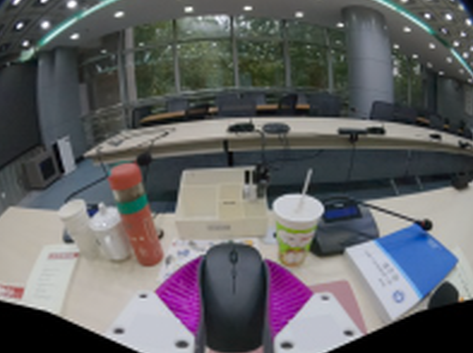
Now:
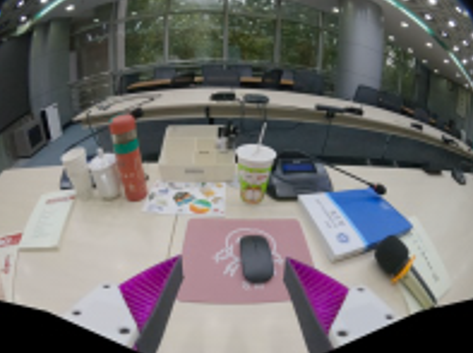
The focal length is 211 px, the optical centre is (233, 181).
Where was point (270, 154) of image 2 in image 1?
[316, 209]
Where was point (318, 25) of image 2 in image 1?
[325, 43]
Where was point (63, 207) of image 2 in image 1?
[66, 266]
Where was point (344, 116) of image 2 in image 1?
[367, 138]
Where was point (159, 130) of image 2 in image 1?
[176, 168]
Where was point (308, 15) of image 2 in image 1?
[313, 34]
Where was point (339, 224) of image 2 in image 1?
[393, 279]
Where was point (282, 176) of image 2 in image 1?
[323, 226]
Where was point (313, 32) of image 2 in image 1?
[320, 51]
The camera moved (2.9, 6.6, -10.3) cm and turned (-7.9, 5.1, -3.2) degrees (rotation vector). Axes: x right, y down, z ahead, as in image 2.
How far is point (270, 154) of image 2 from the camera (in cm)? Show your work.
Match in image 1: (316, 209)
Lens distortion: too large to triangulate
Depth ≈ 47.3 cm
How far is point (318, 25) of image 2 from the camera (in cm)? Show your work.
Match in image 1: (325, 43)
Lens distortion: too large to triangulate
Depth ≈ 409.1 cm
